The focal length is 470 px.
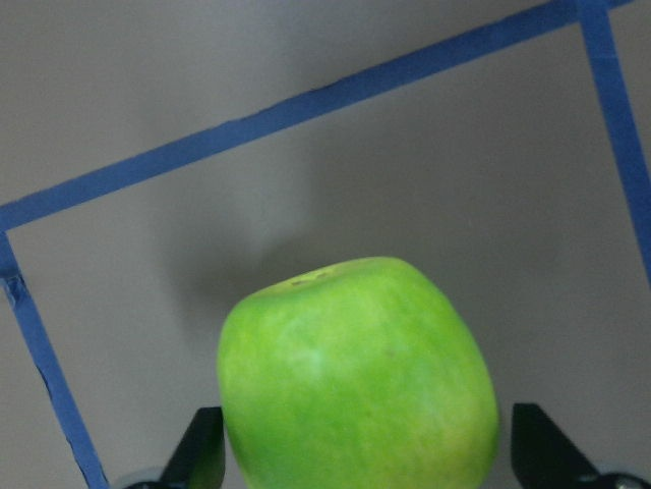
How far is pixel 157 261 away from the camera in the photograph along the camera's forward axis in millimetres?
186

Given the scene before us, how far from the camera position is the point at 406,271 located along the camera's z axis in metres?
0.159

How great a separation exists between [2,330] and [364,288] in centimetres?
15.5

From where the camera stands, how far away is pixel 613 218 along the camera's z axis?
17.5 cm

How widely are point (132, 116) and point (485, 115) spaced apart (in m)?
0.132

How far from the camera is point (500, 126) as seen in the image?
6.82 inches

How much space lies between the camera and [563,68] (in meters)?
0.169

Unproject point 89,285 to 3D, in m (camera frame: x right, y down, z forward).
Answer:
(-0.096, 0.016, 0.188)

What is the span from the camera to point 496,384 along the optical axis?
18.4cm

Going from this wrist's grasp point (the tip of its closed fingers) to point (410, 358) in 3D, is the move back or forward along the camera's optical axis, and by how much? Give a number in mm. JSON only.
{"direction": "back", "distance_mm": 30}

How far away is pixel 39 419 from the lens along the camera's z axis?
19.6 centimetres

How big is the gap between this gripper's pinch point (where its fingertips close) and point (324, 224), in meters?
0.070

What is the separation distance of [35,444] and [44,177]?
0.112 metres

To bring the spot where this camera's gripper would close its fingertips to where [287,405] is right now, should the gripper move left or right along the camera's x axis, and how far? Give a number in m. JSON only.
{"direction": "left", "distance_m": 0.024}

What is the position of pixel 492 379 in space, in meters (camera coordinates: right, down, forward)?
(0.064, 0.052, 0.183)

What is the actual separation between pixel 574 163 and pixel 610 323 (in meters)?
0.062

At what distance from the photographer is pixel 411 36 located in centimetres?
17.0

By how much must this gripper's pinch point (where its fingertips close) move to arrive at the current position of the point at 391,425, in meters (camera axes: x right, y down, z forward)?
(0.004, -0.009, -0.033)

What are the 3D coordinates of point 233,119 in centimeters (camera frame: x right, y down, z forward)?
(-3.6, -4.7, 17.7)

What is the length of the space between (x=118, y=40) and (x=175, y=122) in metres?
0.037

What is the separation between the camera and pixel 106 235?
18.6 centimetres

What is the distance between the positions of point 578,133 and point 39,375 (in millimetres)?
232
